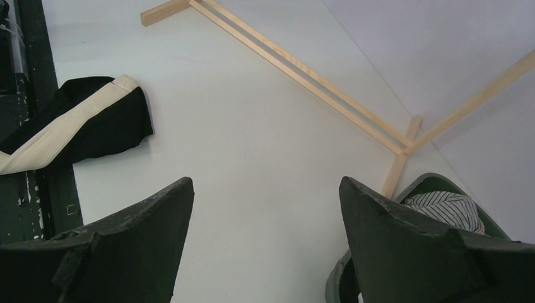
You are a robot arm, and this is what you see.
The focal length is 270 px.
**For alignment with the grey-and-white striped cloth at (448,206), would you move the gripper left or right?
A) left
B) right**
B) right

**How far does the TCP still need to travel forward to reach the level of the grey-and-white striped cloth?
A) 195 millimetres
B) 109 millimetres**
B) 109 millimetres

